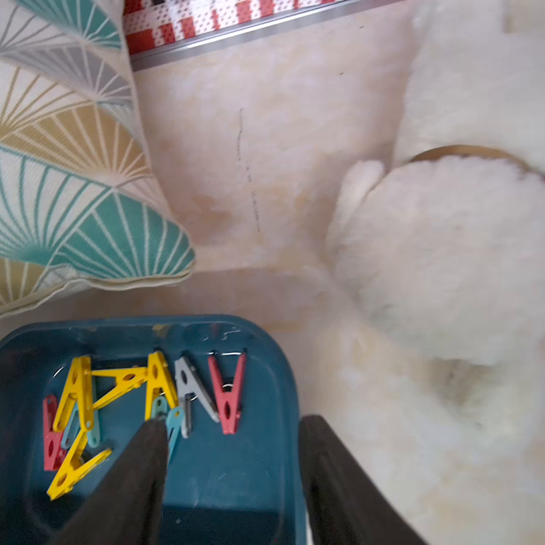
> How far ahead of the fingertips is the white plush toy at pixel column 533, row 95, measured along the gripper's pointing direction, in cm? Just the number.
12.5
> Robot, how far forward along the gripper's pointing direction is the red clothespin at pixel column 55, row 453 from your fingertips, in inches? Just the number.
4.0
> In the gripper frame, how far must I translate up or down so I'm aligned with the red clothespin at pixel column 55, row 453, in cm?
down 15.9
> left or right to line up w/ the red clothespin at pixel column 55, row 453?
left
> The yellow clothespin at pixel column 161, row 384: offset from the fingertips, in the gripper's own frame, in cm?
left 5.8; down 10.6; forward 12.4
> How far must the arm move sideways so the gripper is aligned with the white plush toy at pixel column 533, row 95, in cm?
right 16.3
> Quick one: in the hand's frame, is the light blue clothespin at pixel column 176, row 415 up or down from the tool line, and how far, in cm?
down 11.6
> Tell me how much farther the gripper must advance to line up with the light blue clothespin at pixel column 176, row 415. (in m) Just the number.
0.104
